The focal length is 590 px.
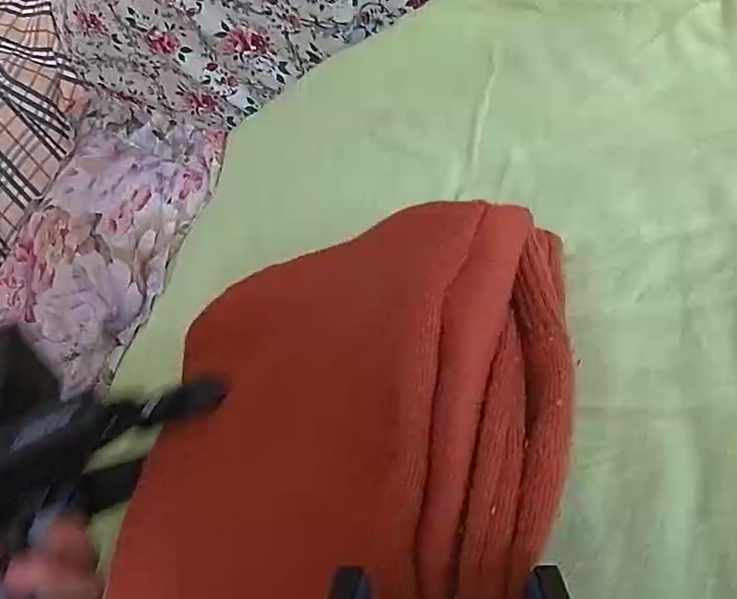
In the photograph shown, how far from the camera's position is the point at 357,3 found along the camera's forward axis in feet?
1.52

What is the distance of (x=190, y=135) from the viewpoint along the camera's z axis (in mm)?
687

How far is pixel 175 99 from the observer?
0.66 metres

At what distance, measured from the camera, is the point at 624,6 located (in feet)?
0.91

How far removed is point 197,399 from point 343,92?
325mm

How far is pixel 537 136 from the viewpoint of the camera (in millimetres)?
279

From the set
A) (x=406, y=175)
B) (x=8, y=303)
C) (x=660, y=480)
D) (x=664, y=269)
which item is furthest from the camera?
(x=8, y=303)

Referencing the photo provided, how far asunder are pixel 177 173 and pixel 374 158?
36.6cm

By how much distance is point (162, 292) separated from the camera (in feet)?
2.03

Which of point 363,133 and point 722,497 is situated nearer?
point 722,497

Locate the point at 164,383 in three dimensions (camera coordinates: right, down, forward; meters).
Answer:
(-0.173, 0.064, 0.473)

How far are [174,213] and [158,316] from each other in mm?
130

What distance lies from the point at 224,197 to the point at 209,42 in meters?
0.17

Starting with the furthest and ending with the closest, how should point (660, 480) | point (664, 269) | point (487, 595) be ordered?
point (664, 269)
point (660, 480)
point (487, 595)

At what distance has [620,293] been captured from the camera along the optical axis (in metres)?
0.20

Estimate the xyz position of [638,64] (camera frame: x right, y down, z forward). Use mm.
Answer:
(126, -123, 254)

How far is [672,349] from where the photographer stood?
16.9cm

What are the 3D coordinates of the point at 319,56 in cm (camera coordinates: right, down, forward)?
(-5.1, -23.5, 53.0)

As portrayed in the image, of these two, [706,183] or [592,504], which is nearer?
[592,504]

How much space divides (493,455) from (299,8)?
47.0 centimetres

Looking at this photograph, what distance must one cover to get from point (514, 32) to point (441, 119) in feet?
0.24

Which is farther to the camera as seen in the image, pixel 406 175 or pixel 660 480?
pixel 406 175

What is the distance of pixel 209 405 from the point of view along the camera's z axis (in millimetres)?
224
